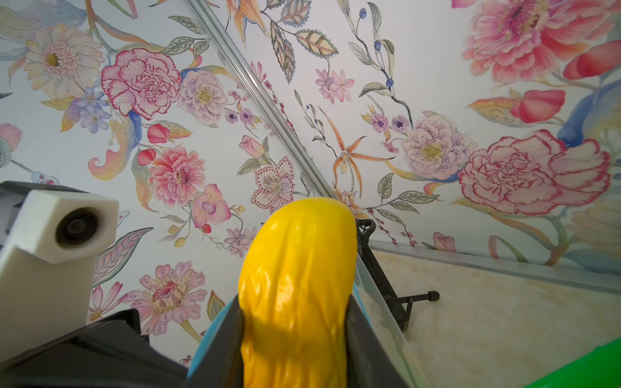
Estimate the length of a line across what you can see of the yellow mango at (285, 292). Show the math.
True size: about 4.0 cm
Opposite edges: (238, 292), (351, 292)
Size in the image = 351 - 238 = 113 px
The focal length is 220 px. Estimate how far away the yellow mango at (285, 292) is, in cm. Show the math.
Depth = focal length * true size / size in the image = 220 * 4.0 / 113 = 7.8 cm
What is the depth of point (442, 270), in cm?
44.6
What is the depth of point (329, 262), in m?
0.077
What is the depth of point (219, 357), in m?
0.063
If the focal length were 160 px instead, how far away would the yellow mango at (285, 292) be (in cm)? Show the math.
Depth = focal length * true size / size in the image = 160 * 4.0 / 113 = 5.7 cm
